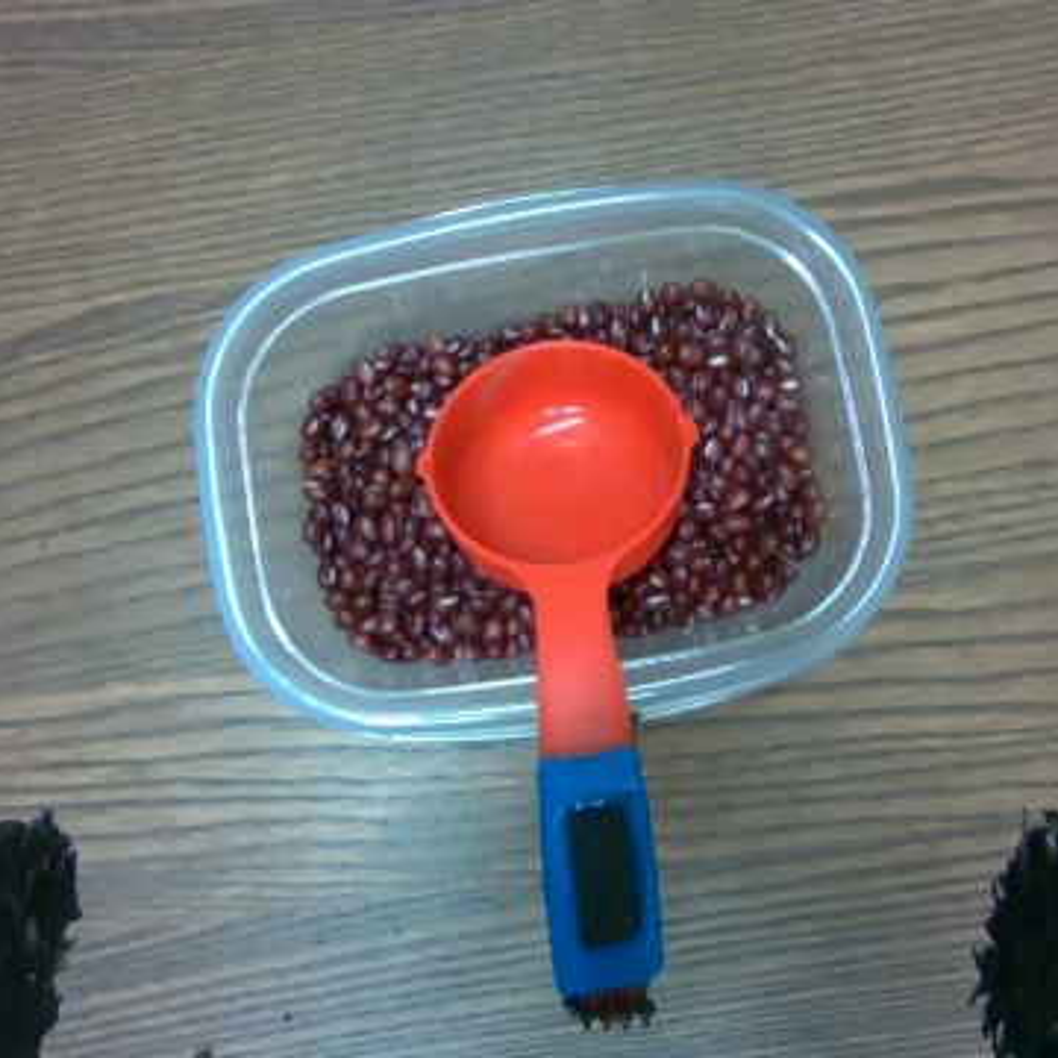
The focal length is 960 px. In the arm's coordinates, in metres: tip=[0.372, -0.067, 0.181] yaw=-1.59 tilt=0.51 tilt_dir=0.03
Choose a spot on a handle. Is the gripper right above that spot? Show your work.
Handle: at (583, 674)
Going straight down, the gripper lands at: (561, 733)
Offset right in the image: about 0.005 m
Offset up in the image: about 0.012 m
Image right, in the arm's axes = (cos(yaw), sin(yaw)) = (cos(-1.59), sin(-1.59)) = (-0.019, -1.000)
Image up, in the arm's axes = (-sin(yaw), cos(yaw)) = (1.000, -0.019)
Move = offset right * image right + offset up * image up = 0.005 * (-0.019, -1.000) + 0.012 * (1.000, -0.019) = (0.012, -0.005) m
Target = tip + move = (0.372, -0.067) + (0.012, -0.005) = (0.384, -0.072) m
Distance to move = sqrt(0.012^2 + (-0.005)^2) = 0.013 m
Lined up (within 0.02 m)? 0.013 < 0.02, so yes
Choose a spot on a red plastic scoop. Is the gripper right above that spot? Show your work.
Red plastic scoop: at (562, 439)
Going straight down, the gripper lands at: (561, 733)
Offset right in the image: about -0.001 m
Offset up in the image: about 0.071 m
Image right, in the arm's axes = (cos(yaw), sin(yaw)) = (cos(-1.59), sin(-1.59)) = (-0.019, -1.000)
Image up, in the arm's axes = (-sin(yaw), cos(yaw)) = (1.000, -0.019)
Move = offset right * image right + offset up * image up = -0.001 * (-0.019, -1.000) + 0.071 * (1.000, -0.019) = (0.071, 0.000) m
Target = tip + move = (0.372, -0.067) + (0.071, 0.000) = (0.443, -0.067) m
Distance to move = sqrt(0.071^2 + 0.000^2) = 0.071 m
Lined up (within 0.02 m)? 0.071 >= 0.02, so no
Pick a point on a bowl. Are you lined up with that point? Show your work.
Bowl: at (477, 268)
Going straight down, the gripper lands at: (561, 733)
Offset right in the image: about -0.021 m
Offset up in the image: about 0.107 m
Image right, in the arm's axes = (cos(yaw), sin(yaw)) = (cos(-1.59), sin(-1.59)) = (-0.019, -1.000)
Image up, in the arm's axes = (-sin(yaw), cos(yaw)) = (1.000, -0.019)
Move = offset right * image right + offset up * image up = -0.021 * (-0.019, -1.000) + 0.107 * (1.000, -0.019) = (0.107, 0.019) m
Target = tip + move = (0.372, -0.067) + (0.107, 0.019) = (0.479, -0.048) m
Distance to move = sqrt(0.107^2 + 0.019^2) = 0.109 m
Lined up (within 0.02 m)? 0.109 >= 0.02, so no
